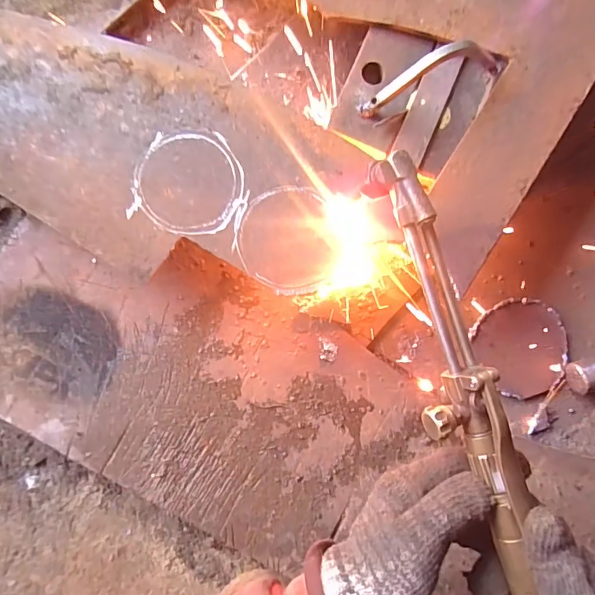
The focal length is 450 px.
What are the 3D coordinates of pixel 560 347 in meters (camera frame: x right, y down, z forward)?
(0.263, 0.050, 0.455)

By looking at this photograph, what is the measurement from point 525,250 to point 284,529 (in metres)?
0.362

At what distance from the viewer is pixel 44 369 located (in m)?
0.418

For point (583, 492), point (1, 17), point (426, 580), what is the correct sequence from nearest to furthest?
point (426, 580)
point (1, 17)
point (583, 492)

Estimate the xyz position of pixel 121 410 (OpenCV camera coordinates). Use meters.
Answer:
(-0.163, 0.105, 0.422)

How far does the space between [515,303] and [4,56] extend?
1.711ft

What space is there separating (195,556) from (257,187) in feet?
1.179

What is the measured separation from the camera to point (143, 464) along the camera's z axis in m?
0.418

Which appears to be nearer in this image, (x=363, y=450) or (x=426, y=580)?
(x=426, y=580)

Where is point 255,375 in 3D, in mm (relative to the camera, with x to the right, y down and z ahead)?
(-41, 74, 436)

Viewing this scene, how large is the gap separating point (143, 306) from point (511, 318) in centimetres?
36.2

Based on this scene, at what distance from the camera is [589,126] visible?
18.19 inches

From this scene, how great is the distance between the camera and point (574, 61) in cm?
39.9

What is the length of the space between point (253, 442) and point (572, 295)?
0.353m

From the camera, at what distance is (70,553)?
0.446 metres

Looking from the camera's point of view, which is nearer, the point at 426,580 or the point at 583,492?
the point at 426,580

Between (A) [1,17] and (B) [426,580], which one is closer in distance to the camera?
(B) [426,580]

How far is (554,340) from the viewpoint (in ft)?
1.495

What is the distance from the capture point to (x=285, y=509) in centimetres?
42.2

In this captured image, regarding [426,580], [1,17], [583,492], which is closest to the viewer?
[426,580]

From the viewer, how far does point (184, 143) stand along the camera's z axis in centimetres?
39.3

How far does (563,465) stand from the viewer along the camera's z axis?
17.46 inches

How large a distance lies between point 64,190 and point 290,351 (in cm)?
24.5
